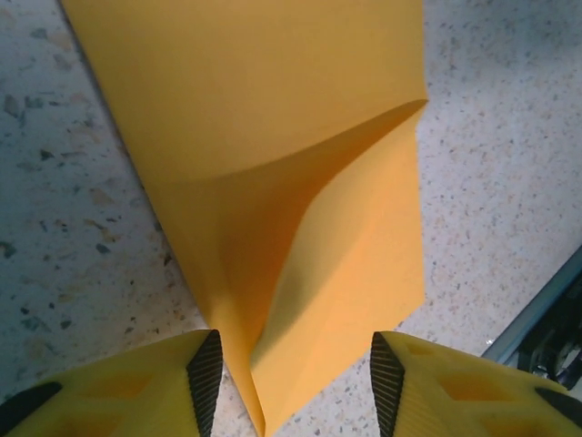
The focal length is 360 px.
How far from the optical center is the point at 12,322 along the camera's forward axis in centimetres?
7.4

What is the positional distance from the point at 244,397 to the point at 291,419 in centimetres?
3.1

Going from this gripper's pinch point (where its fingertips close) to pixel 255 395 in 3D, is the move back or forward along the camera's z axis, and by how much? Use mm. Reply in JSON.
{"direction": "forward", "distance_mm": 28}

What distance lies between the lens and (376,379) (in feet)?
0.29

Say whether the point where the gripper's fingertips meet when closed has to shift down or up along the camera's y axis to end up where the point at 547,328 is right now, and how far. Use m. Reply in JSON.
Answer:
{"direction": "down", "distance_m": 0.058}

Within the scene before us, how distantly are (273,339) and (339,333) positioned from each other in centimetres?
3.4

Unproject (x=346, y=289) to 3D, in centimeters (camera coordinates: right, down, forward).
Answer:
(2.1, 2.7, 13.4)

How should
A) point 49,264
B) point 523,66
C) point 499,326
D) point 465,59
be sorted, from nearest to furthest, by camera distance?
1. point 49,264
2. point 465,59
3. point 523,66
4. point 499,326

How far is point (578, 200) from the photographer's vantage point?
0.27 metres

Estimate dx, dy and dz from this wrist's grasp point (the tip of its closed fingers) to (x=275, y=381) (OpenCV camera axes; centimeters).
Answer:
(-0.7, 2.3, 3.2)

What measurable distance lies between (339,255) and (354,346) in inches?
1.89

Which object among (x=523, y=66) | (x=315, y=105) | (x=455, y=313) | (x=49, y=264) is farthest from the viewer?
(x=455, y=313)

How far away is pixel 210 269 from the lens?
0.10 meters

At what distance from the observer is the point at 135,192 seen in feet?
0.27

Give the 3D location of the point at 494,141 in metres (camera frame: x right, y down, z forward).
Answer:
(0.098, -0.037, 0.170)

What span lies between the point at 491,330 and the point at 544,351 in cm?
10.3

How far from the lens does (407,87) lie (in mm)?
124

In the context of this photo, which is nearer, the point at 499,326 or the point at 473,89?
the point at 473,89

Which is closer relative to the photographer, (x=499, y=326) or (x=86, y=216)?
(x=86, y=216)

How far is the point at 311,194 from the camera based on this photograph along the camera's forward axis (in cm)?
10.8

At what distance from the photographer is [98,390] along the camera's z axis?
0.204 ft

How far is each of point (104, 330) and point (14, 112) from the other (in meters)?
0.05

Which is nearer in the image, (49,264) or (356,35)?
(49,264)

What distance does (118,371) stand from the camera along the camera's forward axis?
0.223ft

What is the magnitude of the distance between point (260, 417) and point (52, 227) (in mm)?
96

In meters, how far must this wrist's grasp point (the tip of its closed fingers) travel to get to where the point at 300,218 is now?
0.04

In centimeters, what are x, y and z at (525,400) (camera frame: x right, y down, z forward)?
(3.9, 3.0, 5.8)
